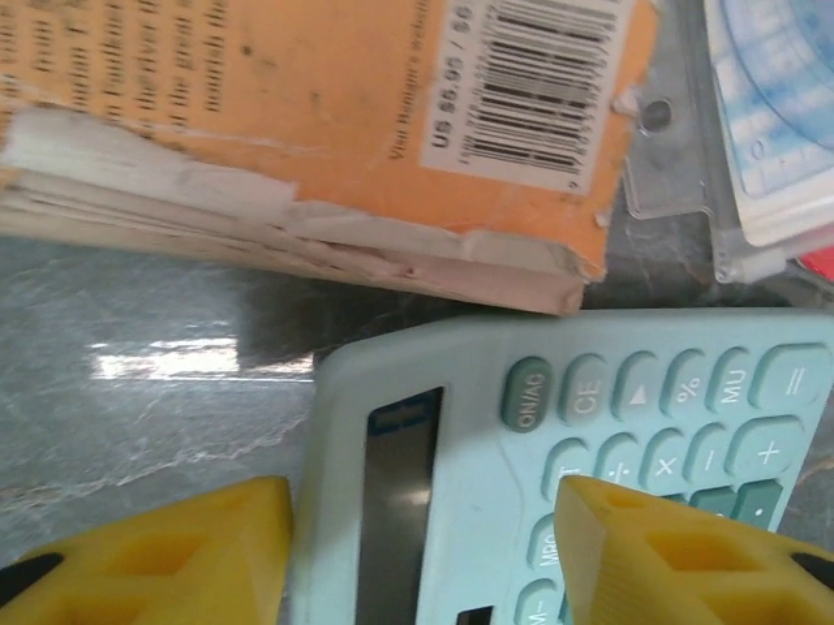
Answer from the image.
Suppose the frame gets spun around a half turn. Would the barcode at <554, 59> then be to the left or right of the orange book at <327, 78>?
Answer: Left.
If a visual-servo error is the barcode at <554, 59>'s pixel position minus the orange book at <327, 78>'s, does the x part of that error point right or left?
Answer: Right.
